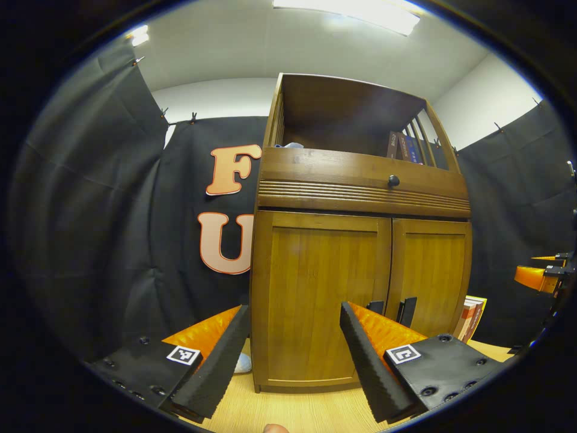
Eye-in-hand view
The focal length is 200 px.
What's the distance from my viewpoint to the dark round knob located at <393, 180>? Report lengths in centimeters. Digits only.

36.8

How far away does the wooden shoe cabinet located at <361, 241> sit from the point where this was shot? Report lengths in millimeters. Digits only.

365

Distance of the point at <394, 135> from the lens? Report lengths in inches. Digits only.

25.8

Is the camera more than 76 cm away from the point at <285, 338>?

No

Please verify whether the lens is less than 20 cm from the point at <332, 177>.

No

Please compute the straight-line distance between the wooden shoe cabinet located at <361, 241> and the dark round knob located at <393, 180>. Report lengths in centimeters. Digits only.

16.9

